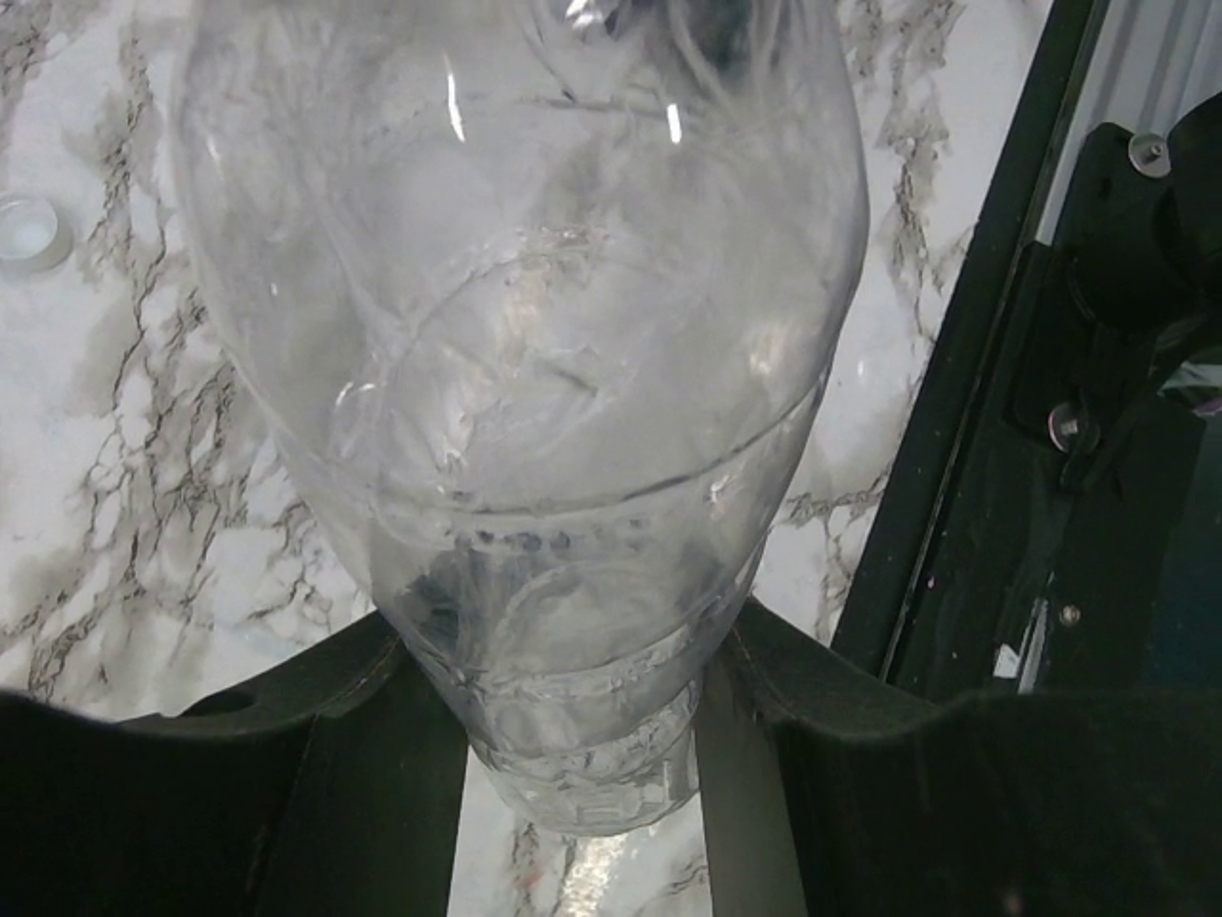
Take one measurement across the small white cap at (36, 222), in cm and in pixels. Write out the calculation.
Physical size ≈ 3.3 cm
Endpoints: (36, 197), (36, 270)
Apparent size = 270 − 197 = 73 px
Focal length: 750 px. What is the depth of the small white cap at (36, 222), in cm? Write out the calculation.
Distance from the camera = focal length × physical size / apparent size = 750 × 3.3 / 73 = 33.9 cm
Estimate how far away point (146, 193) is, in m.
0.337
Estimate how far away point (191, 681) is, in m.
0.307
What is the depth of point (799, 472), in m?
0.369
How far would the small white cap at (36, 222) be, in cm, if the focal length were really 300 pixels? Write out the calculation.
Distance from the camera = focal length × physical size / apparent size = 300 × 3.3 / 73 = 13.6 cm
